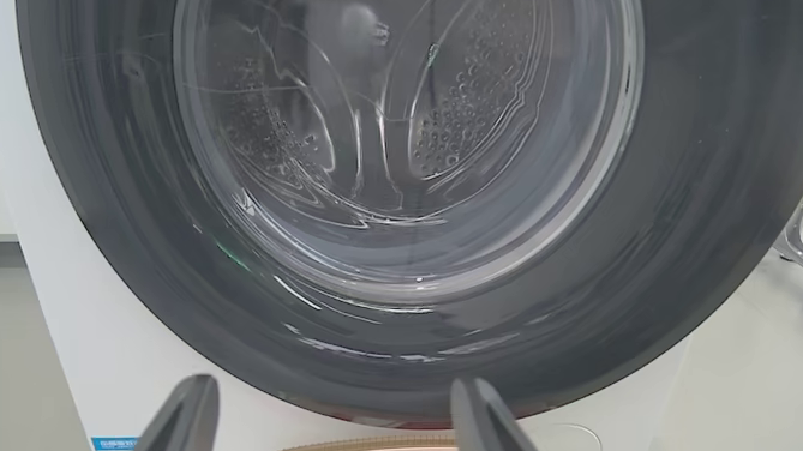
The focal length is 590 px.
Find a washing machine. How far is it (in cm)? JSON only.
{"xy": [412, 114], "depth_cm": 45.5}
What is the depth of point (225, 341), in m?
0.468
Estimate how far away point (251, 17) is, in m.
0.408
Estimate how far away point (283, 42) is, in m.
0.423
